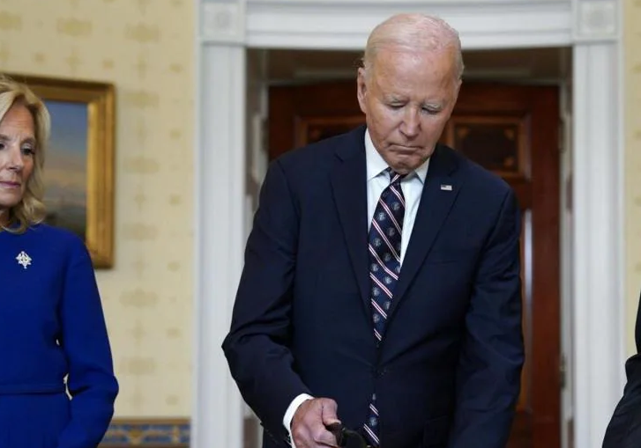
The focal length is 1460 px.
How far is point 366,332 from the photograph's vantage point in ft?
11.1

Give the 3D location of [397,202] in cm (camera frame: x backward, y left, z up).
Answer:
(-353, -19, 5)

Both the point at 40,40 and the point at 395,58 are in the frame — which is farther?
the point at 40,40

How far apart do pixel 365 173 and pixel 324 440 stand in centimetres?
82

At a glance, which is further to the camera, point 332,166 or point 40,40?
point 40,40

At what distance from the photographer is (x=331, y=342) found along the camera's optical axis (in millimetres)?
3423

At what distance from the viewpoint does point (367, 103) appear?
3.49m

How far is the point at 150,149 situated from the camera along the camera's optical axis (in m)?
6.70

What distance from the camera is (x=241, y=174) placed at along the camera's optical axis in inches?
266

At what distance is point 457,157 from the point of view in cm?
365

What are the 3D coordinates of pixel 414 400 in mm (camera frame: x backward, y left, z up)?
(-3402, -221, -415)

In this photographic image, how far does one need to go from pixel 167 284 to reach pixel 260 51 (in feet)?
3.96

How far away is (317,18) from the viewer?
676 cm

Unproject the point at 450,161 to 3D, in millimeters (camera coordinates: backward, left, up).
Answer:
(-3611, -323, 155)

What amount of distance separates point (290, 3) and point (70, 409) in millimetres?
3438

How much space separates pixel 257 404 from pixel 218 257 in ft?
11.2

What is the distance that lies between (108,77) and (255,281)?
11.0 ft

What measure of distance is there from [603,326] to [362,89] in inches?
131

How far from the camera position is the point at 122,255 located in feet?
21.8

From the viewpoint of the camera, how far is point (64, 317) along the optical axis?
12.3ft

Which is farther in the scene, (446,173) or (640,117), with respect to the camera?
(640,117)
